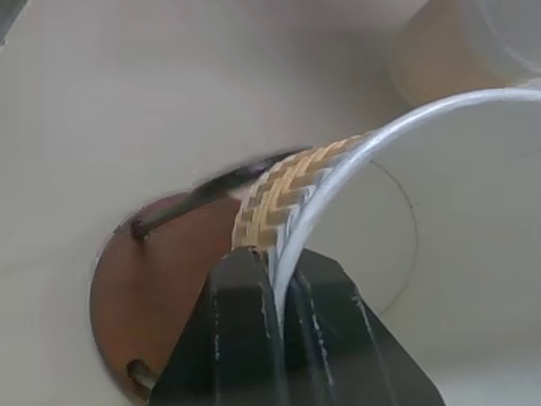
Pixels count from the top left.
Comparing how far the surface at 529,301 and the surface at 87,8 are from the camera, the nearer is the surface at 529,301.
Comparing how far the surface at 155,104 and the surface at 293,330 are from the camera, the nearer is the surface at 293,330.
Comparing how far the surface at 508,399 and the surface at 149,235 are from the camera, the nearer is the surface at 508,399.
